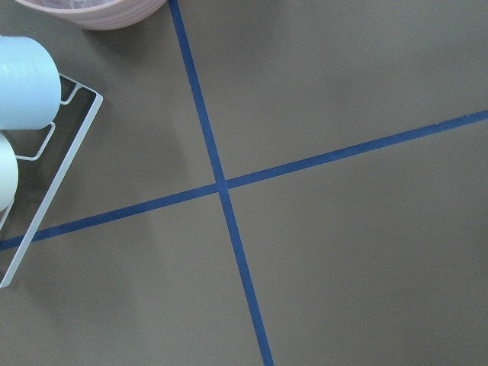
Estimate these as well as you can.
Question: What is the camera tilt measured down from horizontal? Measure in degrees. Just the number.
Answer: 87

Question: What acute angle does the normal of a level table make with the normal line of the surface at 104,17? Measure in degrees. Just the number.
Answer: 79

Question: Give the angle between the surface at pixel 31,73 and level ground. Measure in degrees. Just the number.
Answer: 46

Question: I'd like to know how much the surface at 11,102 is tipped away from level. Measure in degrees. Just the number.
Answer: 61

